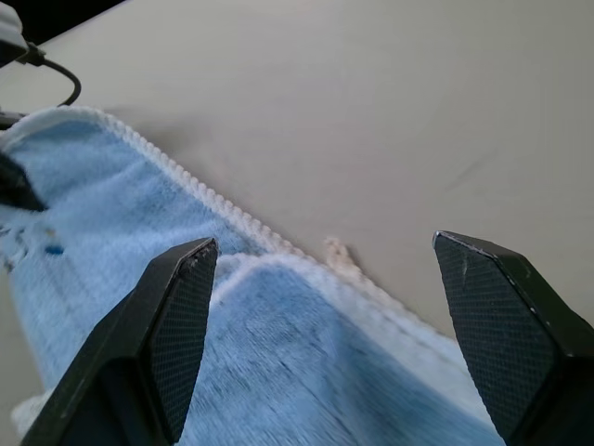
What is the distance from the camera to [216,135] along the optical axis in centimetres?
27.8

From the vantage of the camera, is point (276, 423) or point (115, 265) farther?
point (115, 265)

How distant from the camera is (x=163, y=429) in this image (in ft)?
0.21

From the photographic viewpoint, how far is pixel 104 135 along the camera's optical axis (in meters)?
0.27

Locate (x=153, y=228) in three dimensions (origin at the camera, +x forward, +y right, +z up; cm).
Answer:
(19.7, -7.5, -0.3)

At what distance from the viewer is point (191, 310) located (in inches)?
3.08

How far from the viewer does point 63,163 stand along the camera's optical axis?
25.4cm

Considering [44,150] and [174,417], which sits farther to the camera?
[44,150]

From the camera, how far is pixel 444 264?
0.10 metres

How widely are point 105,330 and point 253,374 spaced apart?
7.7cm

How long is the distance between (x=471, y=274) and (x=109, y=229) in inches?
7.42

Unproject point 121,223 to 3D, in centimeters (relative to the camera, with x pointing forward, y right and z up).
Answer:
(20.5, -9.6, 0.0)

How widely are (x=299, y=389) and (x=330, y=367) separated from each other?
0.01 meters

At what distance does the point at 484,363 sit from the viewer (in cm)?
7.7

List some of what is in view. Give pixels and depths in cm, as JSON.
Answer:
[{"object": "hem", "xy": [240, 217], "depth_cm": 18.1}]

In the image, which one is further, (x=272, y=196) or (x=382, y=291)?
(x=272, y=196)

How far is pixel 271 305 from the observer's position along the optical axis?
0.459ft
